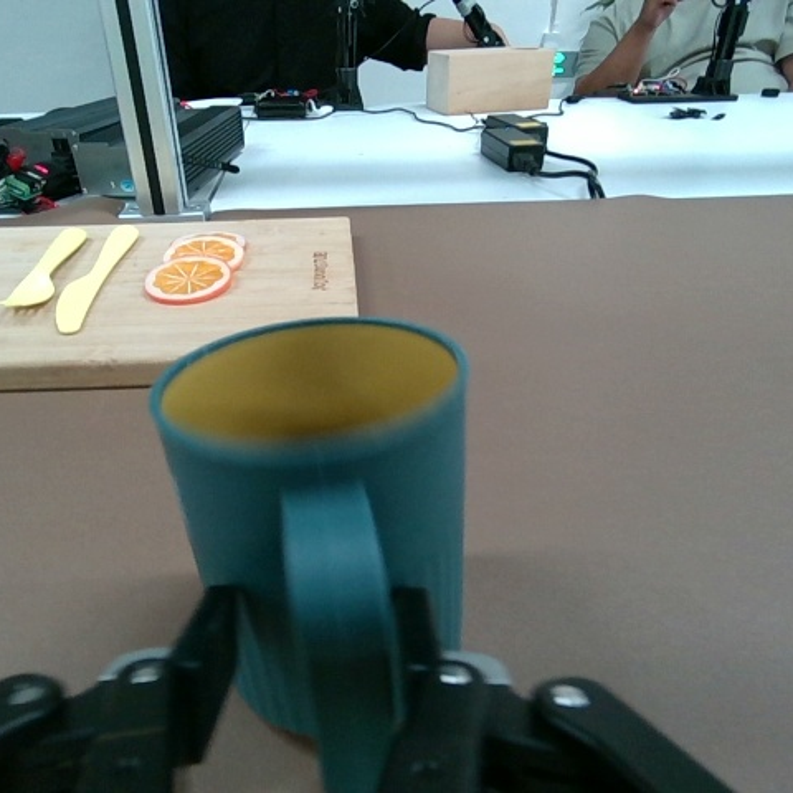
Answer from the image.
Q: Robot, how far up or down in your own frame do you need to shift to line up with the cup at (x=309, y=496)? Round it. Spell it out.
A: up by four centimetres
